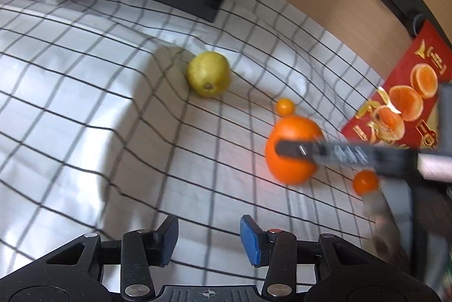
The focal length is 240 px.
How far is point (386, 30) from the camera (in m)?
0.353
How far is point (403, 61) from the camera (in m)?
0.338
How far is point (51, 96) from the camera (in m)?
0.184
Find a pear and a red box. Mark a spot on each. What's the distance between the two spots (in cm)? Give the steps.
Pear: at (208, 74), depth ≈ 28.6 cm
Red box: at (400, 104), depth ≈ 37.9 cm
Difference in the image plane ≈ 40.9 cm
Depth difference = 37.9 - 28.6 = 9.3 cm
Distance = √(difference in the image plane² + depth difference²) = √(40.9² + 9.3²) = 41.9 cm
